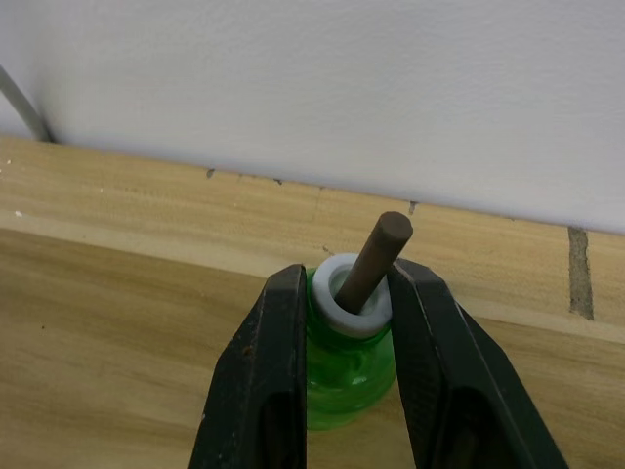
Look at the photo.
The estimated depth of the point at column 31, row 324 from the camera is 0.137 m.
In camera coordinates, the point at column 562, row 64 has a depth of 0.126 m.
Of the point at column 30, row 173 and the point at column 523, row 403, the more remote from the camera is the point at column 30, row 173.
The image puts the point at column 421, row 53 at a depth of 0.133 m.
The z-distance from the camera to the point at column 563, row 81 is 0.130 m.
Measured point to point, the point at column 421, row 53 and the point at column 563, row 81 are 0.050 m apart.
